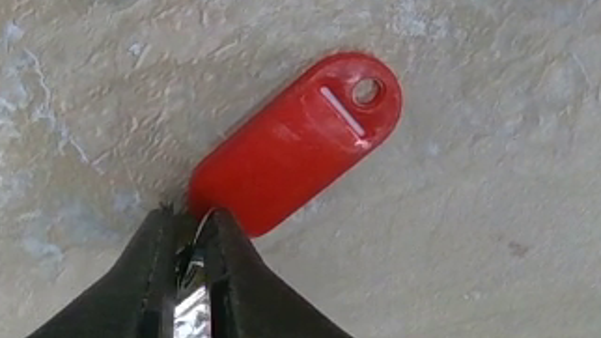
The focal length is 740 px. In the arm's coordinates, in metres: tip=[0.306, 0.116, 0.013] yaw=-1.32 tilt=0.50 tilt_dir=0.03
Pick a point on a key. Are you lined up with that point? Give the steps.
Key: at (299, 140)
Where the gripper would land: (201, 220)
Offset right in the image ~ 0.019 m
Offset up in the image ~ 0.020 m
Image right, in the arm's axes = (cos(yaw), sin(yaw)) = (cos(-1.32), sin(-1.32)) = (0.248, -0.969)
Image up, in the arm's axes = (-sin(yaw), cos(yaw)) = (0.969, 0.248)
Move = offset right * image right + offset up * image up = 0.019 * (0.248, -0.969) + 0.020 * (0.969, 0.248) = (0.024, -0.013) m
Target = tip + move = (0.306, 0.116) + (0.024, -0.013) = (0.330, 0.103) m
Distance to move = sqrt(0.024**2 + (-0.013)**2) = 0.027 m
Lined up (within 0.02 m)? 0.027 >= 0.02, so no
